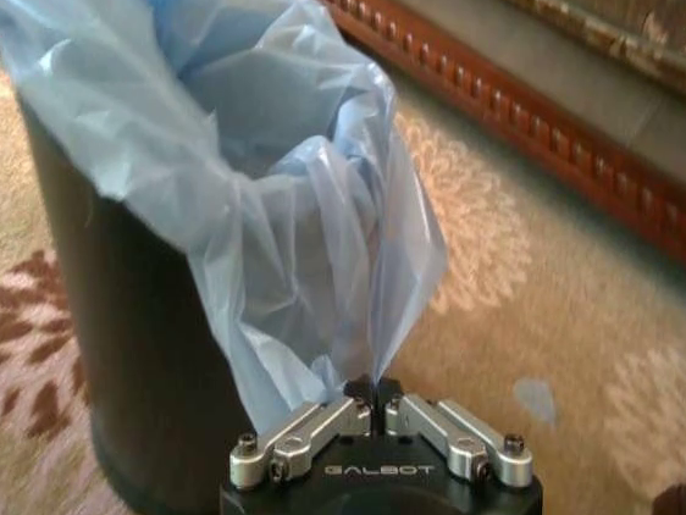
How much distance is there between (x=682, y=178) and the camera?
62.8 cm

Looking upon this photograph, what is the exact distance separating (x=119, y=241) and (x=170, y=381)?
0.083m

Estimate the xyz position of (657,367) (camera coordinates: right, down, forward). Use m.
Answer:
(0.491, 0.130, 0.611)

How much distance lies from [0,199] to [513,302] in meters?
0.707

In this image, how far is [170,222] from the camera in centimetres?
16.1

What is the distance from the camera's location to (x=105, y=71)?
0.176 m

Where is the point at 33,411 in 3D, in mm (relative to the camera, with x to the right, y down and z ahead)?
(-280, 105, 356)

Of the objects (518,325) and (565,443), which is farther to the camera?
(518,325)

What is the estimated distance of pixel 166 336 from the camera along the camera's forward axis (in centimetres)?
22.2

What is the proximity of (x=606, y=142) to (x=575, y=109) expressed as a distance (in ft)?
0.214

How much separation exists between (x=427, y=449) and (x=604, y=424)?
1.701 feet

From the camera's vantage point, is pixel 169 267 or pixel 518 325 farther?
pixel 518 325

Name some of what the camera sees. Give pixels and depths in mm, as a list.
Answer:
- bin [136,361]: 236 mm

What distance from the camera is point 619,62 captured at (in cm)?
61.9

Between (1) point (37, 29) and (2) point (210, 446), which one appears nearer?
(1) point (37, 29)

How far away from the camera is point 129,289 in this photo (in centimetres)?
20.5

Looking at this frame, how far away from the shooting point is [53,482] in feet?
1.087

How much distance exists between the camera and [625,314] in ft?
2.201
